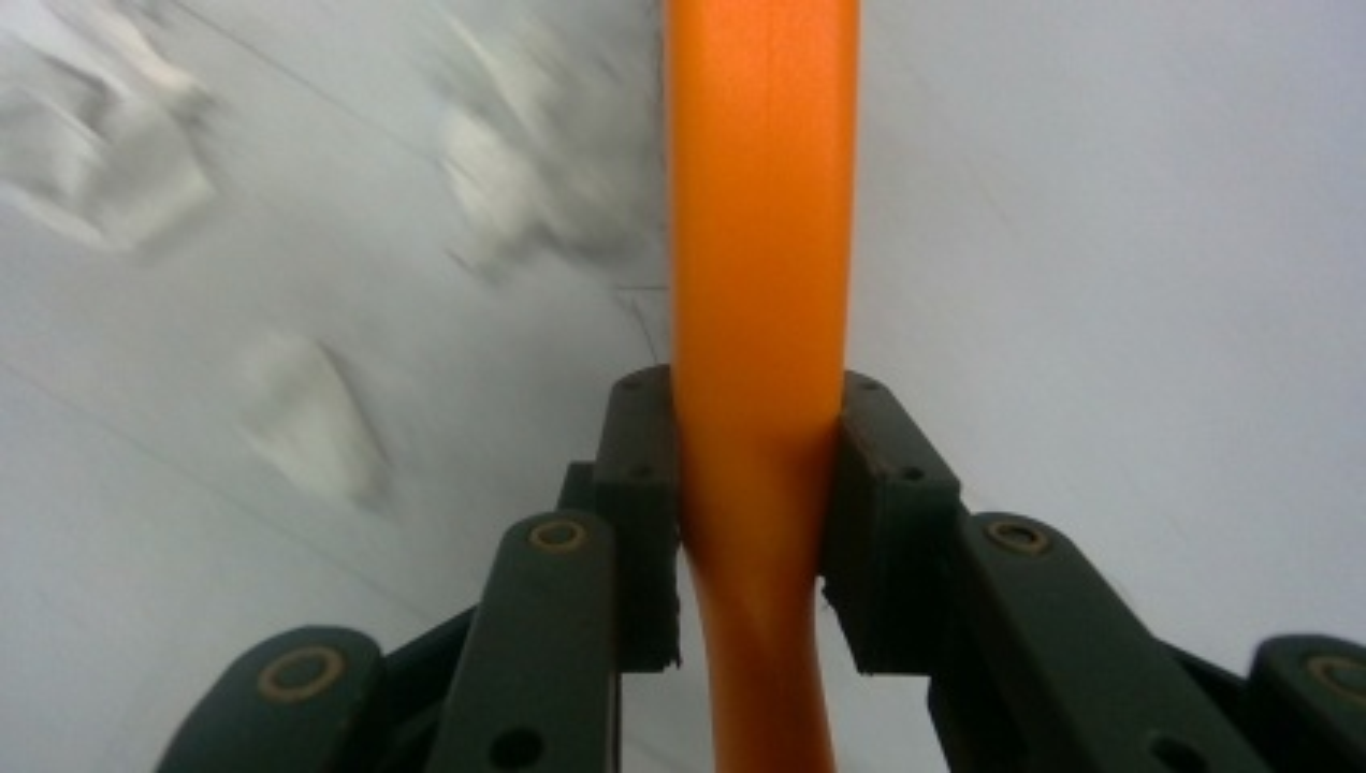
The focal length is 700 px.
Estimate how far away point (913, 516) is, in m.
0.075
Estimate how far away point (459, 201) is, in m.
0.154
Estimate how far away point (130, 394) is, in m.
0.159
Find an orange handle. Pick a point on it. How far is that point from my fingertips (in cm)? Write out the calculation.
Where the fingertips would meet: at (737, 426), depth ≈ 11.2 cm
Orange handle: at (758, 323), depth ≈ 8.4 cm
Forward = object depth - fingertip depth = 8.4 - 11.2 = -2.8 cm
Right of the fingertips ≈ 0.0 cm
Down from the fingertips ≈ -1.4 cm
Straight-line distance = √(forward² + right² + down²) = √((-2.8)² + 0.0² + (-1.4)²) = 3.1 cm
